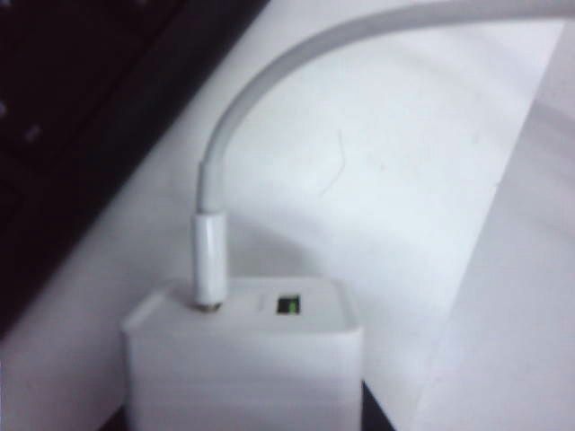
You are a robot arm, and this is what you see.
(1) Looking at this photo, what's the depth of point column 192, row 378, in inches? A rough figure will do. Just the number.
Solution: 3
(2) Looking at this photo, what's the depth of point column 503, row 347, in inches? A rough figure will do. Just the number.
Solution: 5
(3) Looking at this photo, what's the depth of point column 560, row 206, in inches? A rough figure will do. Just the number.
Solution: 5
